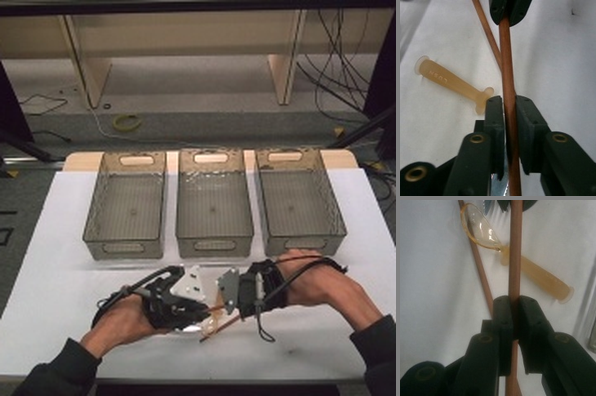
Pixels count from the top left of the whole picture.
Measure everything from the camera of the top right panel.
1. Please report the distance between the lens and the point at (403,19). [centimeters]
20.9 cm
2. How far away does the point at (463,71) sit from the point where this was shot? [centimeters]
18.5 cm
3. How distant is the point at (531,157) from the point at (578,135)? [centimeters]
10.4 cm
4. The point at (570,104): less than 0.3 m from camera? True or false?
true
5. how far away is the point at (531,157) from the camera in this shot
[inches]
3.0 in
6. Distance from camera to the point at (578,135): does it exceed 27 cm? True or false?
false
